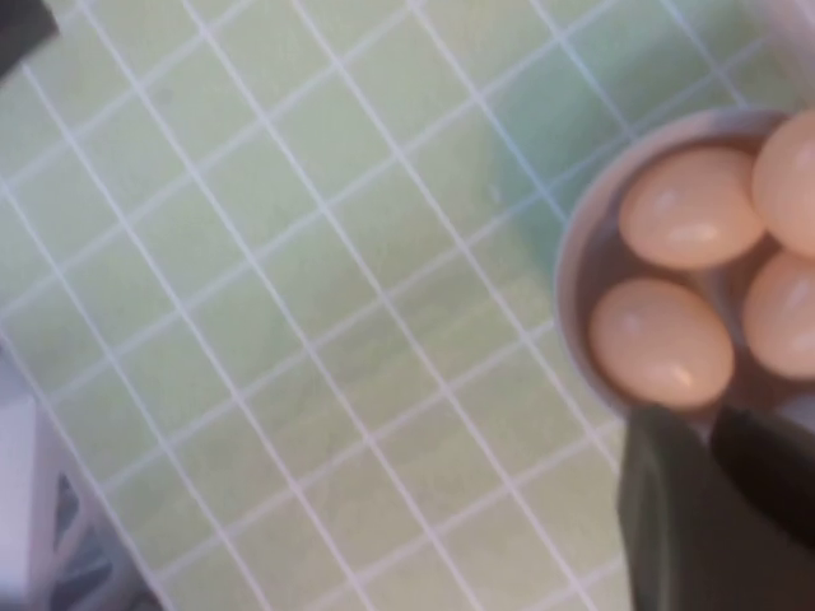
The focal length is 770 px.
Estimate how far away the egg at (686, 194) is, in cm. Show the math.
True span ≈ 4.2 cm
Opposite edges: (680, 153), (697, 269)
Apparent span = sqrt((697 - 680)^2 + (269 - 153)^2) = 117 px
Depth = focal length * true span / apparent span = 770 * 4.2 / 117 = 27.6 cm
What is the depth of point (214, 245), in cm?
34.6
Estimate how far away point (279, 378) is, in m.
0.341
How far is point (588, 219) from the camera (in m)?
0.287
